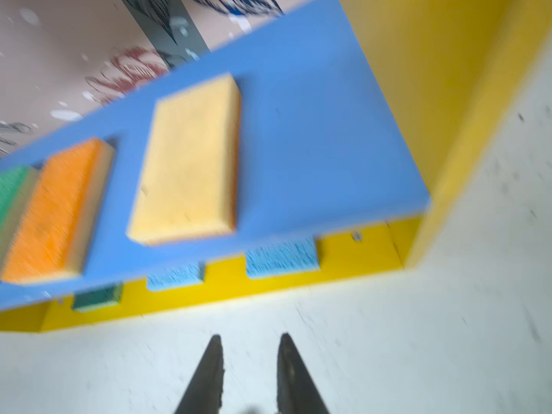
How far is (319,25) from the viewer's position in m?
0.212

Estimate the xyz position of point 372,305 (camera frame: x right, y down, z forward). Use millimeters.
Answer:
(88, 85, 254)

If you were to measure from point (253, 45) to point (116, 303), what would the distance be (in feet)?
1.080

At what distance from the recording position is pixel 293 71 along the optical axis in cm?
19.9

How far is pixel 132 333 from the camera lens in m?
0.317

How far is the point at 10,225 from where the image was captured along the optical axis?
0.755 feet

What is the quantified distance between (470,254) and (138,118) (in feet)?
1.091

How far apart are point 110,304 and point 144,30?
0.401 metres

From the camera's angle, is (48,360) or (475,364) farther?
(48,360)

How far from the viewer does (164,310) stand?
0.302 metres

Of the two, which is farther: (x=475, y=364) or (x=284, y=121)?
(x=475, y=364)

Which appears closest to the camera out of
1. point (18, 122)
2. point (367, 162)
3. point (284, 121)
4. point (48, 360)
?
point (367, 162)

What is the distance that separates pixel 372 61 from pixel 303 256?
0.165 m

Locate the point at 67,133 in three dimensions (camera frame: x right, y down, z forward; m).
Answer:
(-0.252, -0.084, 0.285)

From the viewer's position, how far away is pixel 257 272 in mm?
271

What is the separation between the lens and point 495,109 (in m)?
0.084

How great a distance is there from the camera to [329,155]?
0.160 m

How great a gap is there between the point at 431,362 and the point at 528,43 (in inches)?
9.14

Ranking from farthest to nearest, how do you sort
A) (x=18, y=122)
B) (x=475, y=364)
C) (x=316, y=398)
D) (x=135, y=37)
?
(x=18, y=122) → (x=135, y=37) → (x=475, y=364) → (x=316, y=398)

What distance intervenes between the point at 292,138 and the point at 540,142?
25.4 cm

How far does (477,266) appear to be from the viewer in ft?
0.797

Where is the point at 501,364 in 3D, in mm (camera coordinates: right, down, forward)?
(167, 111, 215)

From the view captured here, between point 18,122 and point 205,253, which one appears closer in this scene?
point 205,253
